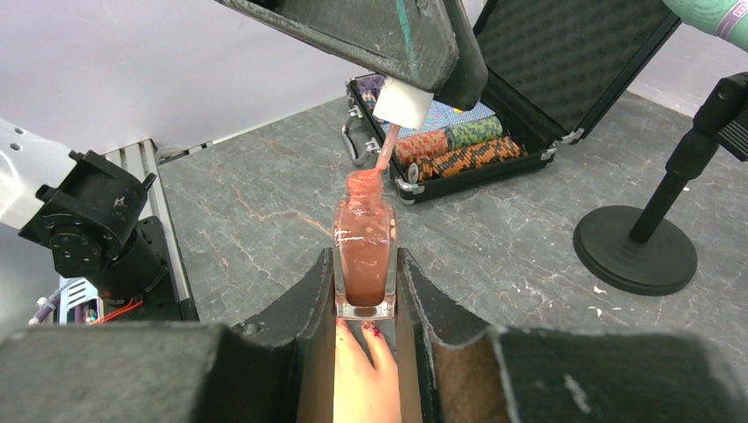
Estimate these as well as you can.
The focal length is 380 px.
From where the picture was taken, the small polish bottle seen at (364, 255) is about 11.9 cm away.
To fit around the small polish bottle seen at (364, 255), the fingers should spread 1.9 cm.
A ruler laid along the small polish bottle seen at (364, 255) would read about 4.8 cm.
